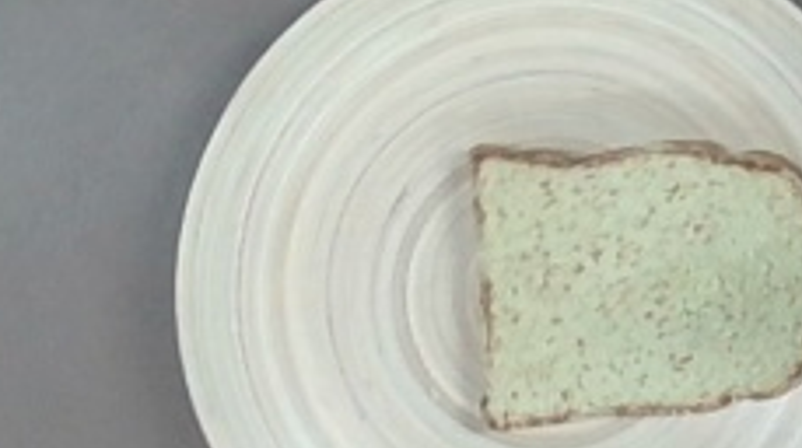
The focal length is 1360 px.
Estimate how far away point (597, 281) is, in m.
0.562
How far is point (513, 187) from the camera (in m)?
0.556
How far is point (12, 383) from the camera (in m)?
0.581
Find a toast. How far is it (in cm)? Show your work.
Position in the image: (646, 281)
Edge pixels: (650, 147), (663, 413)
Apparent size = √((663 − 650)² + (413 − 147)²) = 266 px
Real size ≈ 11.1 cm
Depth = focal length × real size ÷ apparent size = 1360 × 11.1 ÷ 266 = 56.8 cm
